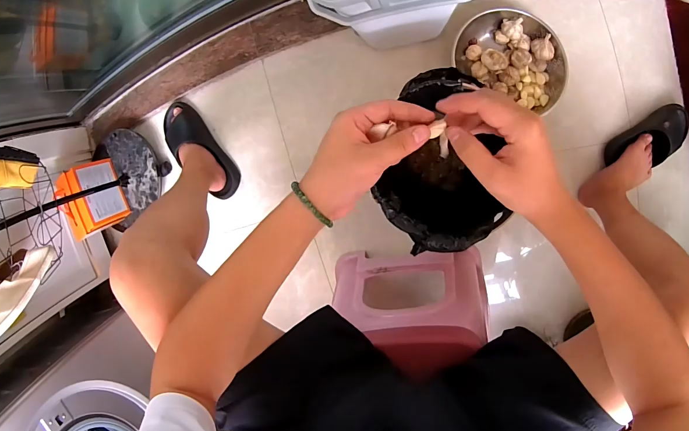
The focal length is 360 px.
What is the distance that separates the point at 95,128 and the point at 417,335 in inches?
41.69

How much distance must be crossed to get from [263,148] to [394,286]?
0.429 metres

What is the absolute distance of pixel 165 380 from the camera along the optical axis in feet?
0.995

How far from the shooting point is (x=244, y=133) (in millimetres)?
808

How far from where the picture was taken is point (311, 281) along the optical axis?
848 mm

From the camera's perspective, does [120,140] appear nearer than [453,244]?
No

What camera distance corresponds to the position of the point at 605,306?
0.831 feet

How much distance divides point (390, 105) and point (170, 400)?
342 millimetres

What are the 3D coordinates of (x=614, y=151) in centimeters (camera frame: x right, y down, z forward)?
(59.2, -16.3, 62.2)

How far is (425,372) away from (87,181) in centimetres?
89.3

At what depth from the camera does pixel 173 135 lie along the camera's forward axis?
30.97 inches

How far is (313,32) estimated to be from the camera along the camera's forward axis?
0.702 metres

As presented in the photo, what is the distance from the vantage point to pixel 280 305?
34.24 inches

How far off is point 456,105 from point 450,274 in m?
0.453

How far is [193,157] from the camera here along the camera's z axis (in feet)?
2.350

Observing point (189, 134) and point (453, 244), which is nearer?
point (453, 244)

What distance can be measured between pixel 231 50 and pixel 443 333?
2.452 ft

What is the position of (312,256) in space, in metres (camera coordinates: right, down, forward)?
(-0.077, 0.097, 0.852)

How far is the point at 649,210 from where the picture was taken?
2.129 ft

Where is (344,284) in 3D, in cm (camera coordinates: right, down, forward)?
(-0.1, 14.1, 73.3)
